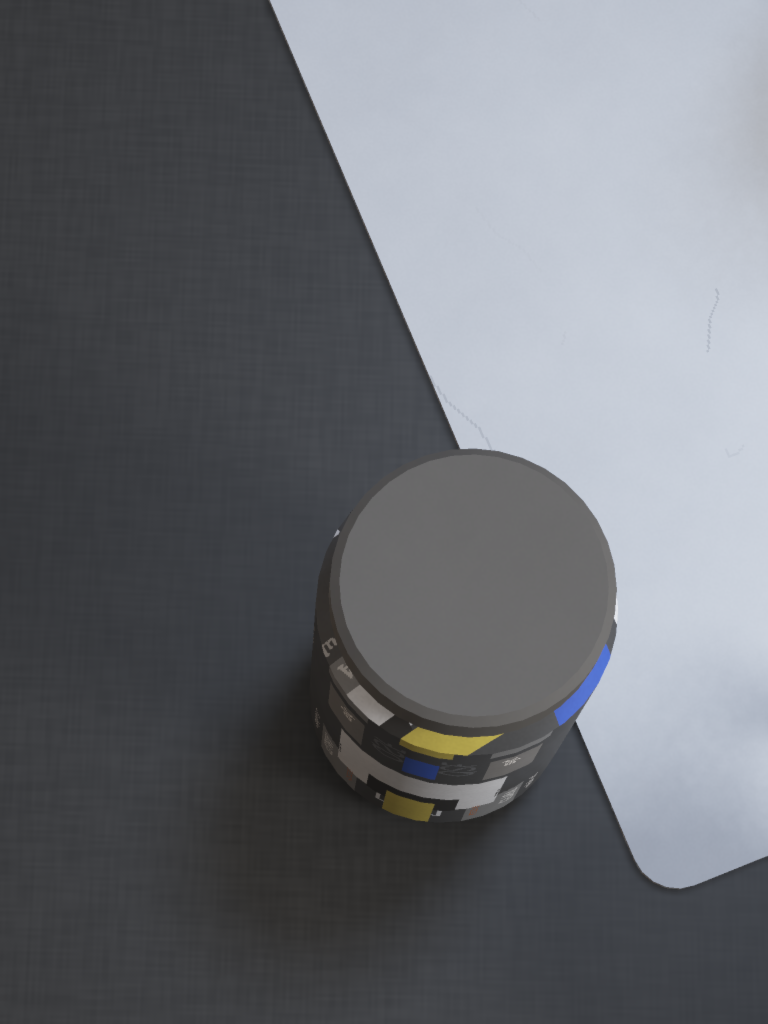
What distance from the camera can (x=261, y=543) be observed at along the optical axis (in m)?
0.66

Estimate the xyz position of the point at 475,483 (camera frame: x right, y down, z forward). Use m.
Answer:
(0.020, -0.006, 0.536)

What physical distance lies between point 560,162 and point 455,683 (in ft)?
0.70

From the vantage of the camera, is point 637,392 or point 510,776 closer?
point 510,776

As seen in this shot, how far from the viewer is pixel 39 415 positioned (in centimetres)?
66.5

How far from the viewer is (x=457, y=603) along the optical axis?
0.53m

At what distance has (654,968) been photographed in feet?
2.07

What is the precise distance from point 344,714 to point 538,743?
0.04 m

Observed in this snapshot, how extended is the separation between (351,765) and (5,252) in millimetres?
177

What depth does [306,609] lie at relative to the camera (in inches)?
25.72

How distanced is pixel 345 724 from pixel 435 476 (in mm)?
69

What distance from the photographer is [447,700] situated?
0.52 metres

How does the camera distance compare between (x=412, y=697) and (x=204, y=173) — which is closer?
(x=412, y=697)

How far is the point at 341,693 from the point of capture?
21.57 inches

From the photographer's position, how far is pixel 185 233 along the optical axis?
2.233ft

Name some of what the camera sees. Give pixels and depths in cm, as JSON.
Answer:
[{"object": "jar", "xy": [458, 633], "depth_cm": 52.6}]

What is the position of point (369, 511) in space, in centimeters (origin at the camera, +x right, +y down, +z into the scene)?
(-0.3, 0.0, 53.3)
